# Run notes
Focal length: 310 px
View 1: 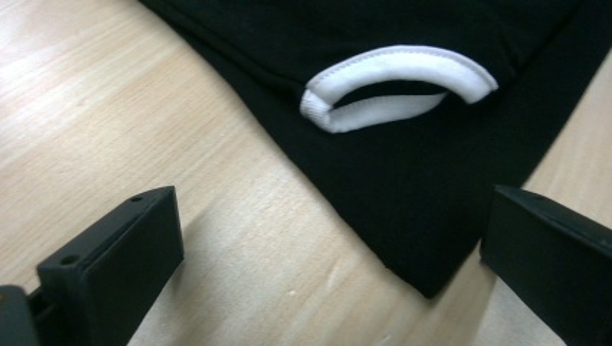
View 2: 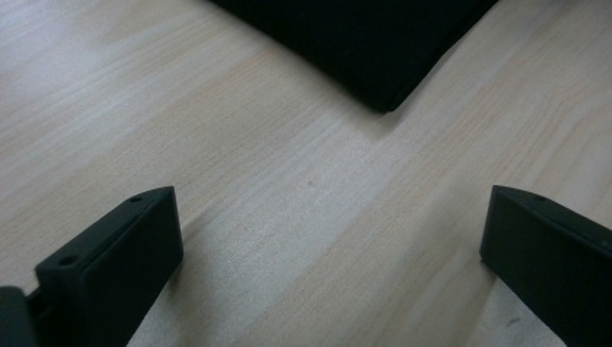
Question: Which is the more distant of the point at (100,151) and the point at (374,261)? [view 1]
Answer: the point at (100,151)

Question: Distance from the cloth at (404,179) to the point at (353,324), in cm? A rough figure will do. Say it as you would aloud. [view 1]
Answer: five centimetres

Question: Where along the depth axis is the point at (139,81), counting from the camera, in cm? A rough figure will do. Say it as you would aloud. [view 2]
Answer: thirteen centimetres

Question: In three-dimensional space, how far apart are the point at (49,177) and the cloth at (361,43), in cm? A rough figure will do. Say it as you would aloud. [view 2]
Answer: fourteen centimetres

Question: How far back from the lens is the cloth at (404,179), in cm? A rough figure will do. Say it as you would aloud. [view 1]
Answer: ten centimetres

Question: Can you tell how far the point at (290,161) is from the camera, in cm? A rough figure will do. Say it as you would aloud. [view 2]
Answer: twelve centimetres

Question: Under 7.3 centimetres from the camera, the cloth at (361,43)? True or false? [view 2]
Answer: false

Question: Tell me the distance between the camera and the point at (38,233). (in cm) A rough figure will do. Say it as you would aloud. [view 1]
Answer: ten centimetres

